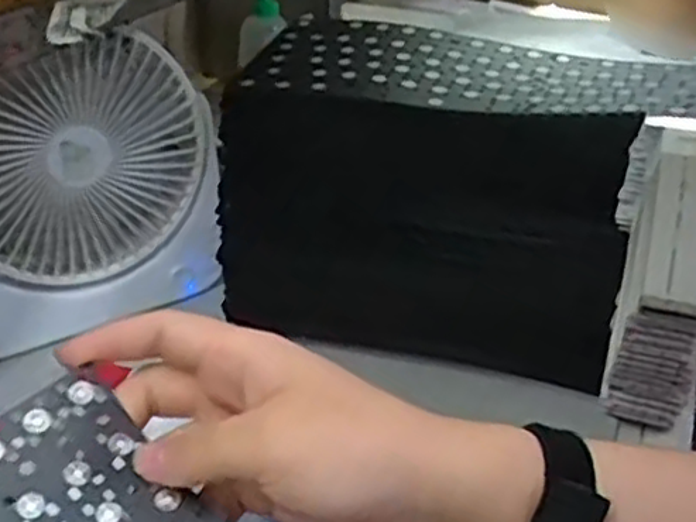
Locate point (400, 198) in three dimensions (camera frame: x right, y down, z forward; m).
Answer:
(0.031, -0.037, 0.511)

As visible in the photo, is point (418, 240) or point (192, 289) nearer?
point (418, 240)

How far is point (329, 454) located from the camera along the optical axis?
0.301 metres

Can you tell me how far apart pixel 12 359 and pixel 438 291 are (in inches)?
10.83

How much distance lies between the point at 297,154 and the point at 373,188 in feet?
0.169

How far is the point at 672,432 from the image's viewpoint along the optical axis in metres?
0.406

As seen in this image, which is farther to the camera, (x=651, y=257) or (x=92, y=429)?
(x=651, y=257)

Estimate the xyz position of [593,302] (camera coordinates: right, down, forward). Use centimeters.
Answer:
(14.0, 2.4, 49.0)

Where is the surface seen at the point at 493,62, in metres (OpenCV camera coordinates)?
(0.091, -0.124, 0.537)

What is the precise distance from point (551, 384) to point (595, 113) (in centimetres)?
17.7

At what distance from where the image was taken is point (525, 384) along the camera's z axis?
0.545 meters

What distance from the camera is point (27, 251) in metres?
0.536

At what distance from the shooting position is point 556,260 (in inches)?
19.21

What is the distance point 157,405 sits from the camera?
1.141 feet

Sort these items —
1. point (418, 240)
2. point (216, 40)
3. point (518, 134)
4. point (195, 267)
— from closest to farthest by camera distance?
point (518, 134), point (418, 240), point (195, 267), point (216, 40)

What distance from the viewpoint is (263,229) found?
0.545 metres

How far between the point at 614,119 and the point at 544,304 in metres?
0.115

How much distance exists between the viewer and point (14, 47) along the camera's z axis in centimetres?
37.9

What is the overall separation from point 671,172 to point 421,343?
0.665 feet

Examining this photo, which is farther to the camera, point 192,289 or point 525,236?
point 192,289

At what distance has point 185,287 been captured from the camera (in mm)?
617

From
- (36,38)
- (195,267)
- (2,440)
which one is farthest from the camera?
(195,267)

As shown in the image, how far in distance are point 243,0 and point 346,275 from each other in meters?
0.621
